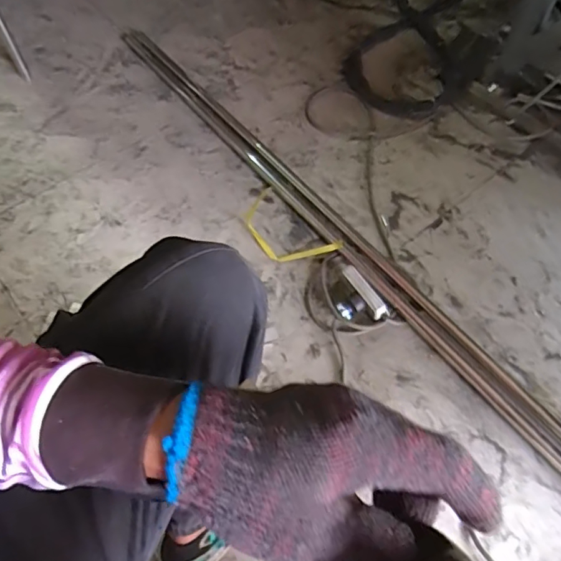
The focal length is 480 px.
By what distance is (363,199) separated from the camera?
101.4cm

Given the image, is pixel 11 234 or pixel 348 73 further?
pixel 348 73

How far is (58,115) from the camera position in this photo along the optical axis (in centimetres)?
112.5

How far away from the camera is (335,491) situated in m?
0.22

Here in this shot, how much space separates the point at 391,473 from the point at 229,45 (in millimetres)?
1255

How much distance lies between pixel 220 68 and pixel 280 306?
25.47 inches

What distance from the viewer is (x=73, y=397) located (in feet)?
0.81

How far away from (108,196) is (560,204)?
948 millimetres

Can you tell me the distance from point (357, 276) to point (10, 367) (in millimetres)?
675

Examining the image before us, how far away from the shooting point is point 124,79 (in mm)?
1181

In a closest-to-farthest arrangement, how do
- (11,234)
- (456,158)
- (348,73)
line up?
(11,234) → (456,158) → (348,73)

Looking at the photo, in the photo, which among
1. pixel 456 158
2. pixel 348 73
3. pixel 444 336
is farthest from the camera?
pixel 348 73

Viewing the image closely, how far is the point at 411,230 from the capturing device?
97.6cm

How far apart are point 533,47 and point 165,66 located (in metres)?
0.86

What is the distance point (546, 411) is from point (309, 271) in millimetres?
468

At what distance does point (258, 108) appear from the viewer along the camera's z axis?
1157mm

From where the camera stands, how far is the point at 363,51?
122.1 cm

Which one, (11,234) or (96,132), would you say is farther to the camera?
(96,132)

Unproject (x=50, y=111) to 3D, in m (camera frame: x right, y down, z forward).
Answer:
(-0.542, -0.399, 1.140)

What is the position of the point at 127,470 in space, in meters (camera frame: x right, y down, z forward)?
(-0.075, 0.093, 0.237)

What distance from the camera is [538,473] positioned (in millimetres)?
755

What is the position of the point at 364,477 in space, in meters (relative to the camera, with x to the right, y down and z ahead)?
(0.038, 0.089, 0.218)

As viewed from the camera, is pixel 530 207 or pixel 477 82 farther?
pixel 477 82
